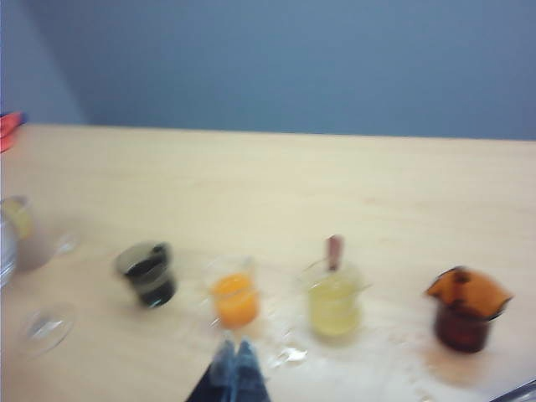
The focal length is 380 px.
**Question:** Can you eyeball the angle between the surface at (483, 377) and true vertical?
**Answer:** 90°

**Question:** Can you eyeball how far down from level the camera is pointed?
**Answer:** 36°

